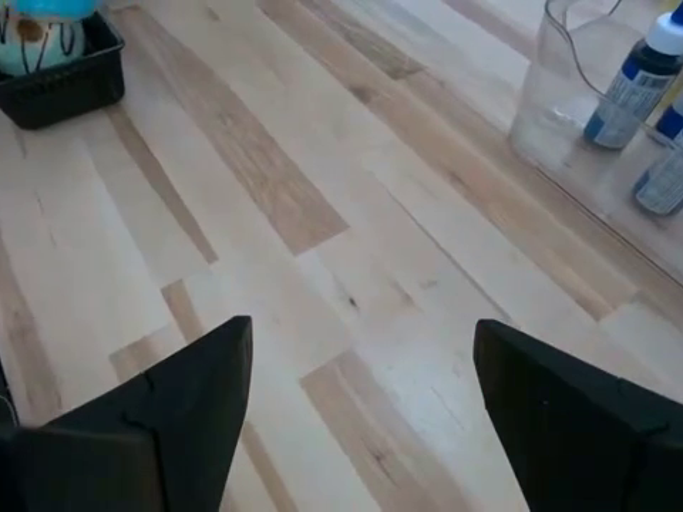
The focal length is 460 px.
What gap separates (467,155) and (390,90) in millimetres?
100

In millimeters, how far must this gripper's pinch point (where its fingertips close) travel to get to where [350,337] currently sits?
176

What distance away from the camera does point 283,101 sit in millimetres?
406

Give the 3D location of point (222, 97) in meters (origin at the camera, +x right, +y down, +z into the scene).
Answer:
(-0.106, -0.141, 0.407)

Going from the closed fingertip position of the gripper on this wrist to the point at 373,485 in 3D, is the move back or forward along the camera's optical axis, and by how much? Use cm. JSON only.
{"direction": "forward", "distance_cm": 12.8}

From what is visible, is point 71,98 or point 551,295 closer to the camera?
point 551,295

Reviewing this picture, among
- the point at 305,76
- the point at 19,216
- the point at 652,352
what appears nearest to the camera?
the point at 652,352

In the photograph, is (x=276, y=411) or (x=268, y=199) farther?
(x=268, y=199)

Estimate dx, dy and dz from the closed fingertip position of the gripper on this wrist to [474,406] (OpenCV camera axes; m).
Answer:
(0.069, 0.066, 0.154)

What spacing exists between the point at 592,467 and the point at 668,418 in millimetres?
13

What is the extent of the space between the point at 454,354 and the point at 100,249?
9.63 inches

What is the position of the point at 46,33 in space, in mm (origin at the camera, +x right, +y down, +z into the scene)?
(-239, -180, 362)

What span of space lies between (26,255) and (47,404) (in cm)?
11.3

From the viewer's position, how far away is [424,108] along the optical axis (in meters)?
0.41

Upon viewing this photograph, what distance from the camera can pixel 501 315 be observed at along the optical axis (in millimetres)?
297

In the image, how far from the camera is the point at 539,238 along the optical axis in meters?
0.33

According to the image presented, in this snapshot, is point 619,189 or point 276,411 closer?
point 276,411

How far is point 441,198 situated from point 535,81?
0.10 metres

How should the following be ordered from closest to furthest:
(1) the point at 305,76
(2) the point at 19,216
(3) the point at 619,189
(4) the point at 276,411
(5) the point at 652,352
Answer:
(4) the point at 276,411 → (5) the point at 652,352 → (2) the point at 19,216 → (3) the point at 619,189 → (1) the point at 305,76

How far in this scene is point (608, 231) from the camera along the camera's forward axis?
13.37 inches

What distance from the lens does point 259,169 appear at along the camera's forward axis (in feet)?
1.18

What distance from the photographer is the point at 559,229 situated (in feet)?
1.11

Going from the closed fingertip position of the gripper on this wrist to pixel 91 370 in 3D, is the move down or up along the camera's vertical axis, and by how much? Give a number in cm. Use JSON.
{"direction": "down", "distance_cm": 4.8}

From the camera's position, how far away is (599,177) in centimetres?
36.2

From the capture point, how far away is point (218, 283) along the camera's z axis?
299 mm

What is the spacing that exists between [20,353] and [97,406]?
0.26m

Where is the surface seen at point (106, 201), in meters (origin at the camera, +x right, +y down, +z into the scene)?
(-0.175, -0.041, 0.335)
